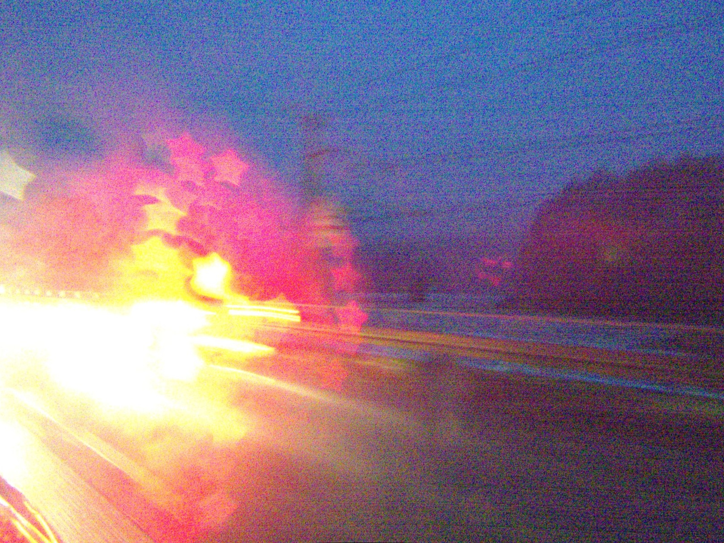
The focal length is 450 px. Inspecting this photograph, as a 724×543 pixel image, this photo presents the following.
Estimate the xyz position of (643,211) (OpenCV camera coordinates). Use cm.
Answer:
(2924, -607, 4652)

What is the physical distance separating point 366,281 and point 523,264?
7005 cm

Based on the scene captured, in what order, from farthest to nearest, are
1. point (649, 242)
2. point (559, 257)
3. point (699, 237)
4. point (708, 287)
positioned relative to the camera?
point (559, 257) > point (649, 242) > point (699, 237) > point (708, 287)

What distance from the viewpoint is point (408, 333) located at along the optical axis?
7.09m

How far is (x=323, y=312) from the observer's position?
17.4 feet

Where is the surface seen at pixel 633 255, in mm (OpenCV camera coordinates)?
(25916, -1432, 42750)

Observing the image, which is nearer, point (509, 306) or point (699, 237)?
point (699, 237)

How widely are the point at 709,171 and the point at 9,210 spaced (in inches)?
1927

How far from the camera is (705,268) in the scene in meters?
30.3

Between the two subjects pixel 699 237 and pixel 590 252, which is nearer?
pixel 699 237

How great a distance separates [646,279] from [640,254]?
10.3ft

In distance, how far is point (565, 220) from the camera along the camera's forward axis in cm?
6084

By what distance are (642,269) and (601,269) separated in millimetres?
9271

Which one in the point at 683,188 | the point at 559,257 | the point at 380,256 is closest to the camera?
the point at 380,256

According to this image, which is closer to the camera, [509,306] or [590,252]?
[590,252]

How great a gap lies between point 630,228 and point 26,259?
62986 millimetres

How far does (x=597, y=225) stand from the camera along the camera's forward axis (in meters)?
53.7

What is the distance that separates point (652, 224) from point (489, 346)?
1091 inches

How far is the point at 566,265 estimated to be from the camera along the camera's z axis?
206ft

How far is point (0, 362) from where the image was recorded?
27.5 feet

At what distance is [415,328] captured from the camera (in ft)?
23.4

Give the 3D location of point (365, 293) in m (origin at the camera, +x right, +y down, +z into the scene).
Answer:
(0.08, 0.41, 8.78)

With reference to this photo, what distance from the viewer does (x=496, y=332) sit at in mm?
31545
